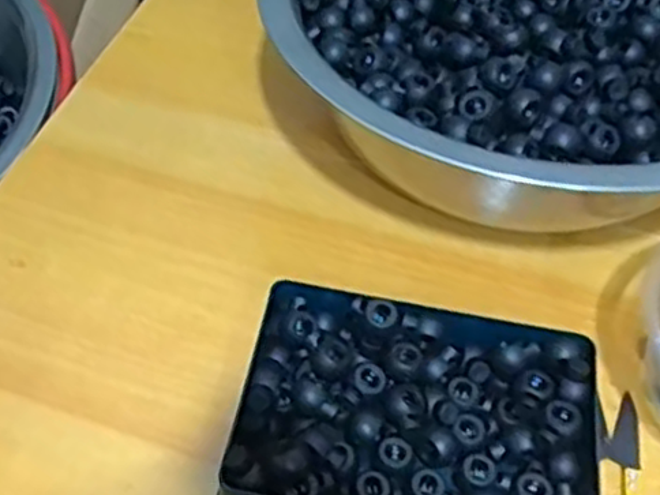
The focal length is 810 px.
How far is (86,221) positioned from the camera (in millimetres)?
434

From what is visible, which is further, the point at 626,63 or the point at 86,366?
the point at 626,63

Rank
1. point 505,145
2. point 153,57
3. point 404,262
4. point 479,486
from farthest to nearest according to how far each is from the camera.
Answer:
point 153,57
point 404,262
point 505,145
point 479,486

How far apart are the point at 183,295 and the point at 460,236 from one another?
153mm

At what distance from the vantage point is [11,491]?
33.3 cm

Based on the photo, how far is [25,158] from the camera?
0.461m

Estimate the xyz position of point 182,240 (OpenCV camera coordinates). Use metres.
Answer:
(-0.080, -0.004, 0.430)

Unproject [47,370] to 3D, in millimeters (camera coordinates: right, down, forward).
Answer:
(-134, 58, 375)

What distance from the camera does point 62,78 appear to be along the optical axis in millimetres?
542

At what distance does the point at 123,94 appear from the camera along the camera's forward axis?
50.3cm

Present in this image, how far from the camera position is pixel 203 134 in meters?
0.484

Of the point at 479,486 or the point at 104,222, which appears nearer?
the point at 479,486

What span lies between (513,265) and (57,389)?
0.238m

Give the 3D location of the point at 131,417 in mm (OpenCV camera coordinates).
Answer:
(-91, 78, 362)

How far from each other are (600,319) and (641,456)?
73 mm

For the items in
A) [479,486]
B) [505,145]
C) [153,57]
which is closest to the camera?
[479,486]

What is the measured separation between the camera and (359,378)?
0.356 metres

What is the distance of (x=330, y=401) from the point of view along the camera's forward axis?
34.9 centimetres

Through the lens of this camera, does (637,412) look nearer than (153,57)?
Yes

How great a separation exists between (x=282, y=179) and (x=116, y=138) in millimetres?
104

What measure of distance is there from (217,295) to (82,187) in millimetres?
110

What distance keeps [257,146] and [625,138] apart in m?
0.202

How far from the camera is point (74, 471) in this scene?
34.4cm
